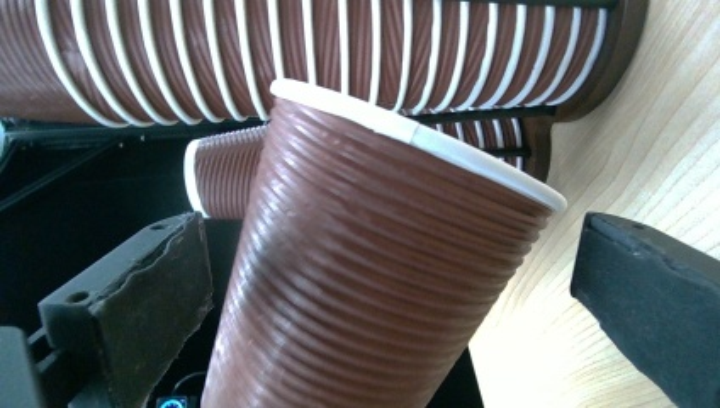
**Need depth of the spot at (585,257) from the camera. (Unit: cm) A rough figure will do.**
9 cm

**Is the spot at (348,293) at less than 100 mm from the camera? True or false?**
True

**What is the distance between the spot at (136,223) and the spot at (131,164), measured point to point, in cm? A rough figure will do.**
24 cm

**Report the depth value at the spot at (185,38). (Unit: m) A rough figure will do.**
0.17 m

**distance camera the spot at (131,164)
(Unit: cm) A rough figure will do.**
142 cm

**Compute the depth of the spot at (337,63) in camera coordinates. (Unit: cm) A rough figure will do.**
18 cm

